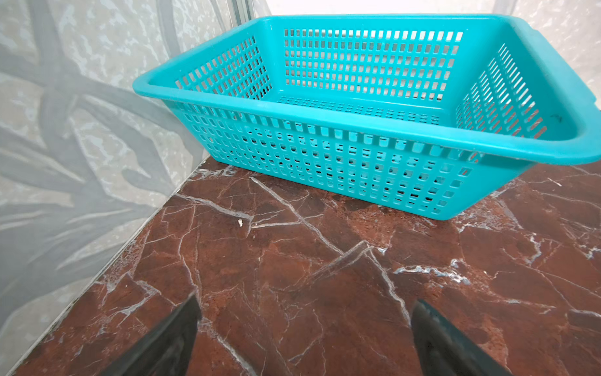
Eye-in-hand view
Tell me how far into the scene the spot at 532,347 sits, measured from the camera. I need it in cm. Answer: approximately 13.9 cm
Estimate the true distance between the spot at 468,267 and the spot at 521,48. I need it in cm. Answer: approximately 18.9 cm
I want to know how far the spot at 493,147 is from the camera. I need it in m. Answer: approximately 0.109 m
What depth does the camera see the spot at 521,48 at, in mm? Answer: approximately 195 mm
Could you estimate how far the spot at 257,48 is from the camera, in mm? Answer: approximately 355 mm
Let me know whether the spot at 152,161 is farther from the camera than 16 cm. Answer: yes
